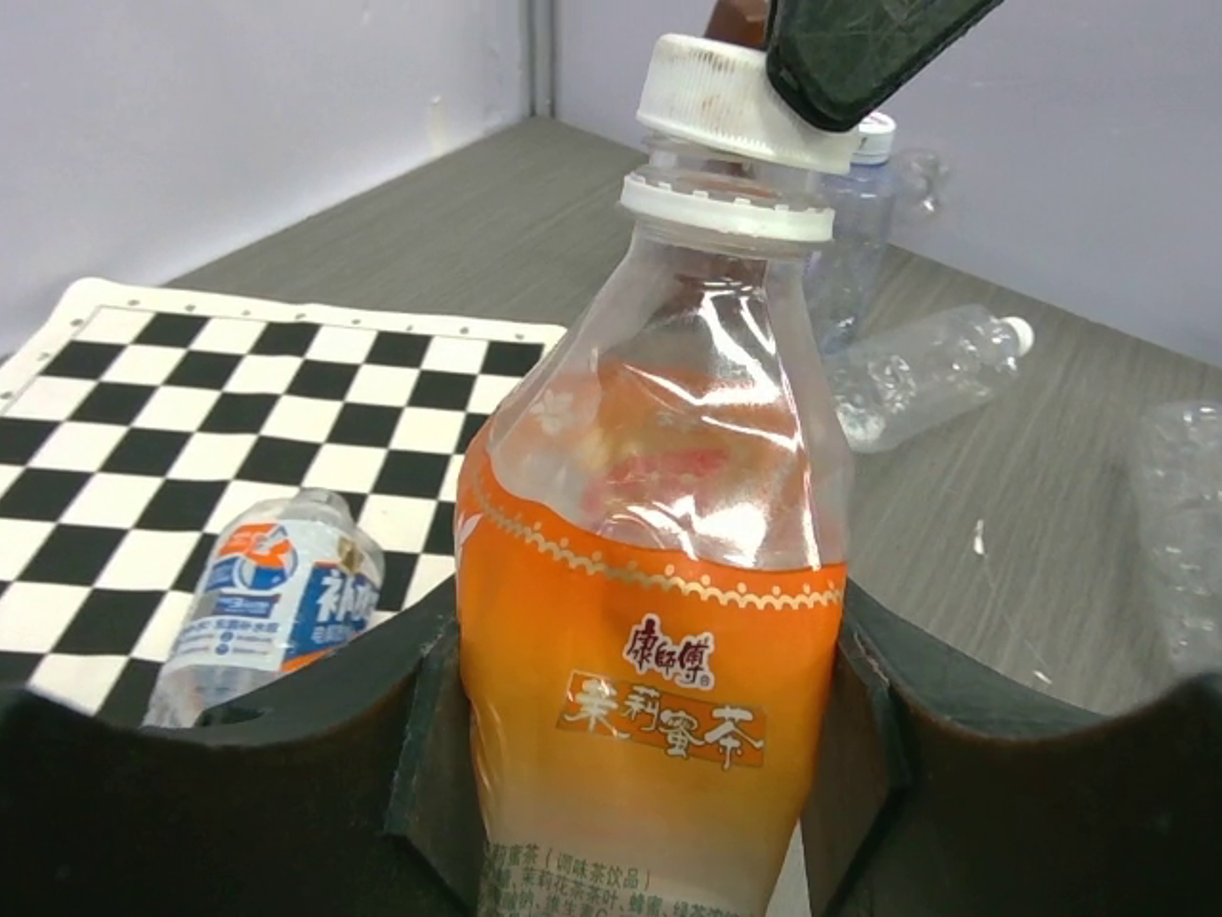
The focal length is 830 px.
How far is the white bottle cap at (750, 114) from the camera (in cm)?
9.5
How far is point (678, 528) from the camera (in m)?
0.095
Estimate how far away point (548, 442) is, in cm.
10.0
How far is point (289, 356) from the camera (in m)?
0.526
